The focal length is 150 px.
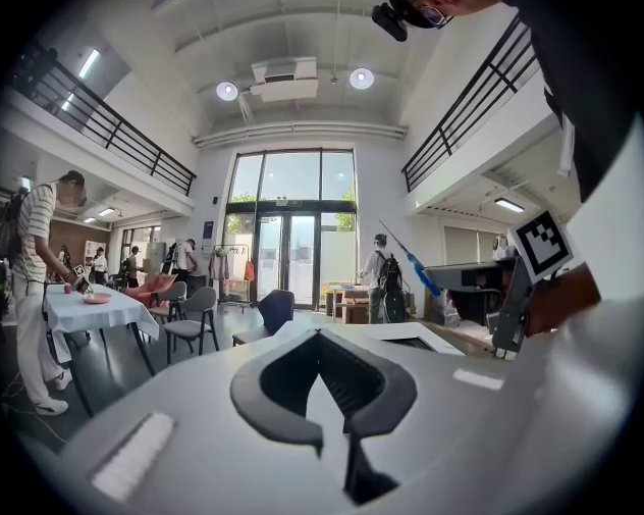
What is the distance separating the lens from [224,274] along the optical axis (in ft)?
11.310

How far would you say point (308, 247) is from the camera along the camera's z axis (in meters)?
3.729

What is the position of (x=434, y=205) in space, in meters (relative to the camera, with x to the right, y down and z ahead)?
(2.859, -1.309, 3.302)

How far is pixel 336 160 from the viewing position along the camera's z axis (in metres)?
3.943

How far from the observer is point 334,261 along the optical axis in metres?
3.716

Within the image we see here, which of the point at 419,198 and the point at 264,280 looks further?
the point at 264,280

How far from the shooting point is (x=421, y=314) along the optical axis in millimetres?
3370

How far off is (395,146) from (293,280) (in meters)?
4.808

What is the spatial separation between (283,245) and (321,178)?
2049 millimetres

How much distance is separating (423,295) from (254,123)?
6597mm

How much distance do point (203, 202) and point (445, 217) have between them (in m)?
6.686

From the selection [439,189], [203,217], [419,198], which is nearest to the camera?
[439,189]

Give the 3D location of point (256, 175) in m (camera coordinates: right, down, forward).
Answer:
(-1.858, -2.321, 3.852)

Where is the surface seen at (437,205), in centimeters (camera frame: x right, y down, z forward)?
(293.3, -130.6, 326.9)

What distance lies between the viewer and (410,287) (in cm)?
341.4

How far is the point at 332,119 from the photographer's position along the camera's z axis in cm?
346.6

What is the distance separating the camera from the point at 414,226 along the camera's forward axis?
3549mm

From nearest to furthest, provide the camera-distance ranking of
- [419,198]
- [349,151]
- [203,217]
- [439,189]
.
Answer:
[439,189] → [419,198] → [203,217] → [349,151]

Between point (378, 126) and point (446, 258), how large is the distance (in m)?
4.038

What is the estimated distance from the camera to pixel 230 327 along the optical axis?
2.267 meters

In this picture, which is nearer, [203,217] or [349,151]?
[203,217]

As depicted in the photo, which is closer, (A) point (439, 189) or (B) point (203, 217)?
(A) point (439, 189)

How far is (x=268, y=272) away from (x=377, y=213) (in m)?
3.038
